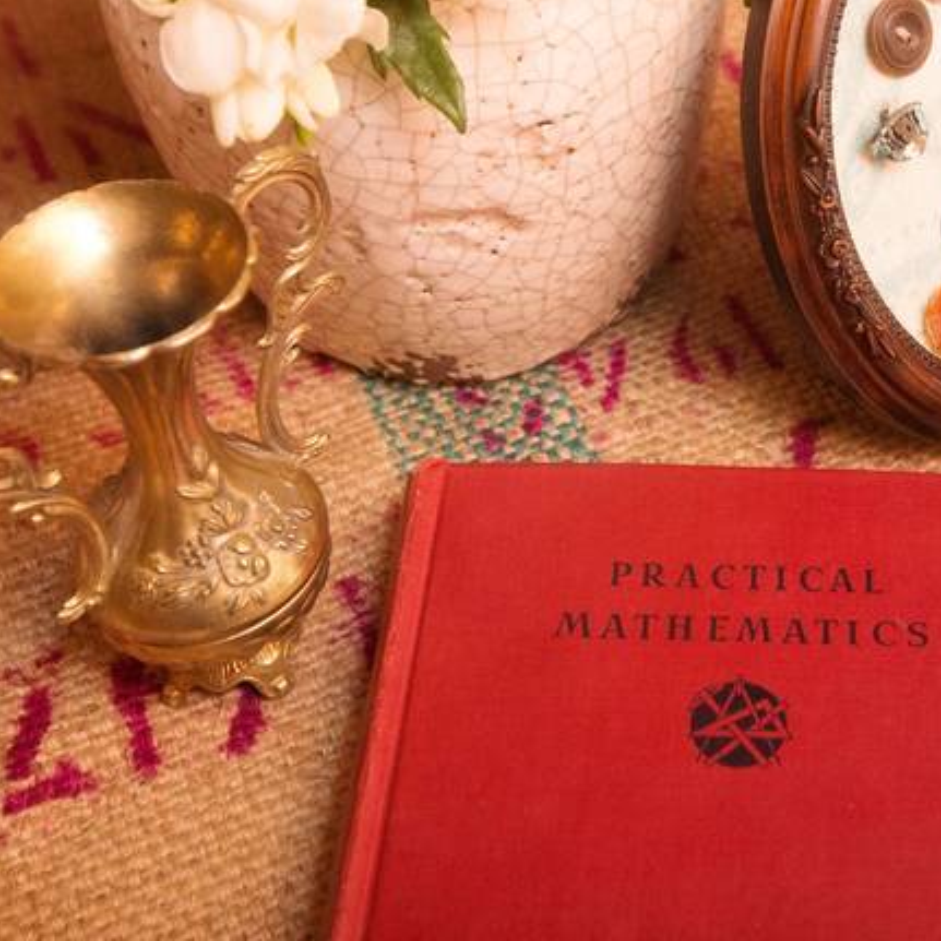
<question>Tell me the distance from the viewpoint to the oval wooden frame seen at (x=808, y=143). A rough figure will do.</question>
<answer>20 inches</answer>
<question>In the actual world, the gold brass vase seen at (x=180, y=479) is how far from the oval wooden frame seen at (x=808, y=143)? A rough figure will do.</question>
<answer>6 inches</answer>
